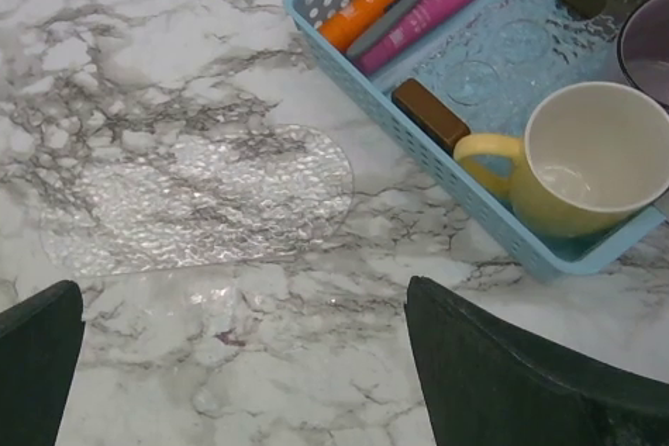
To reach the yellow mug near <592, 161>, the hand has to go right.
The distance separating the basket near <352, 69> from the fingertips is 28.4 centimeters.
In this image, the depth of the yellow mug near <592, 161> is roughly 34.0 centimeters.
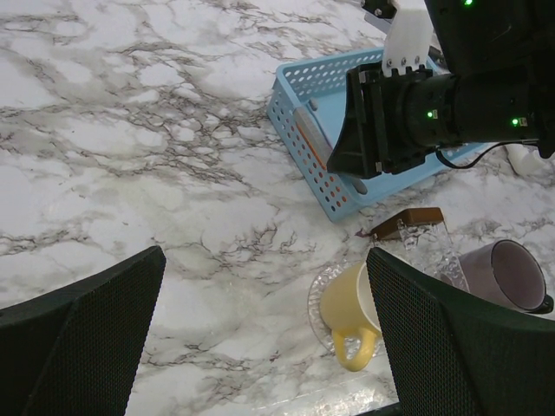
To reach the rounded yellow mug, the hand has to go right.
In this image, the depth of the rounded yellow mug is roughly 32.7 centimeters.
